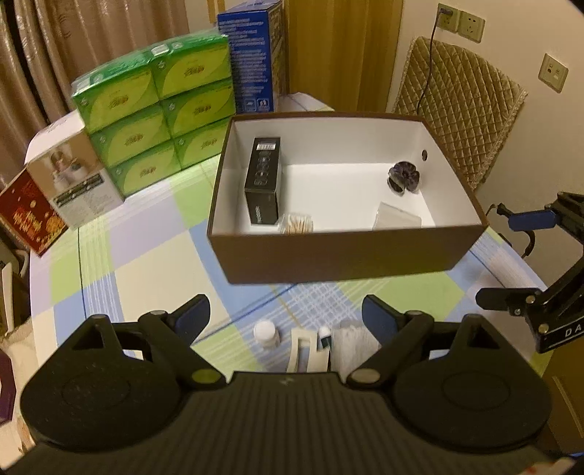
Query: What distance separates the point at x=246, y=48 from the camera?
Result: 39.5 centimetres or so.
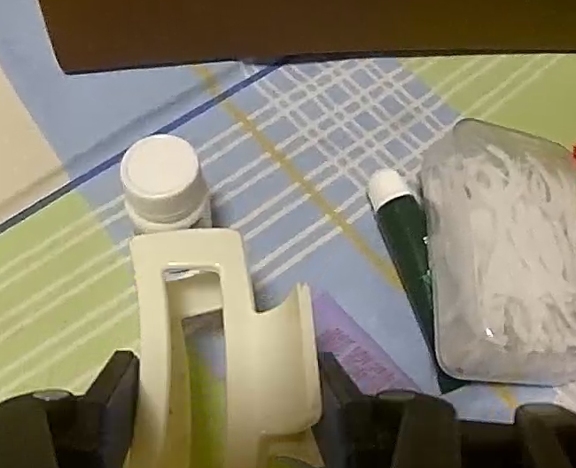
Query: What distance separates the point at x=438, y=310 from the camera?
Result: 19.8 centimetres or so.
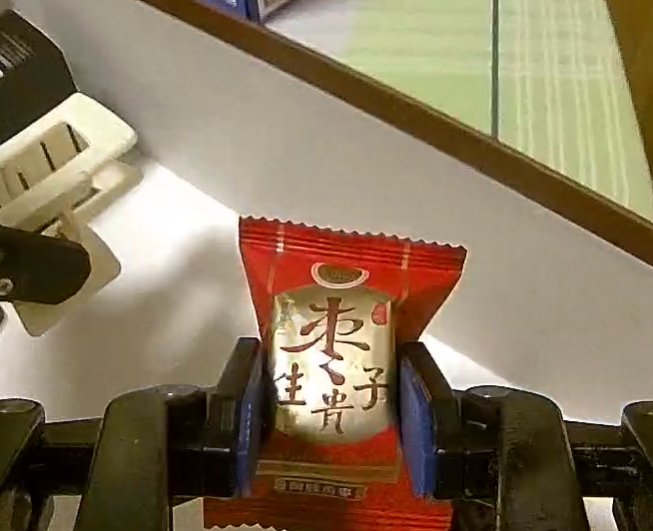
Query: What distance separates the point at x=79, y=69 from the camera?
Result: 30.5 centimetres or so.
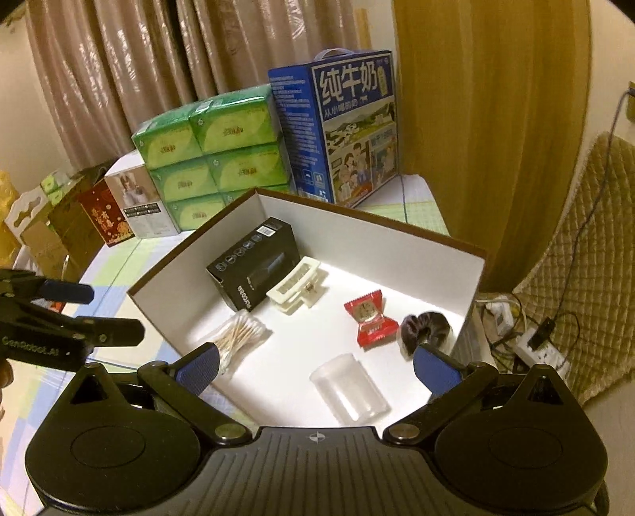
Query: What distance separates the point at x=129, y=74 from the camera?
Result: 101.9 centimetres or so.
